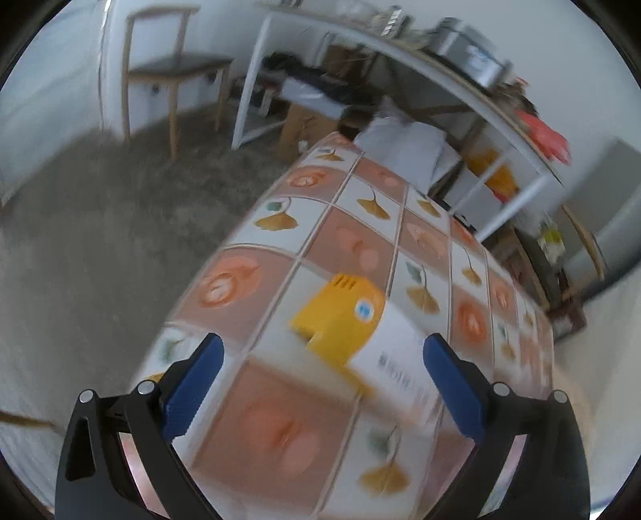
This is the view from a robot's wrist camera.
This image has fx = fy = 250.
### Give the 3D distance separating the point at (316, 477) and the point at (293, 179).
341mm

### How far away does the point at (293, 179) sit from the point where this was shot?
329mm

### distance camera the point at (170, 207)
747mm

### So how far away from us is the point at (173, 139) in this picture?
777mm

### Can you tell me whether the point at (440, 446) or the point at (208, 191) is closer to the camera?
the point at (440, 446)

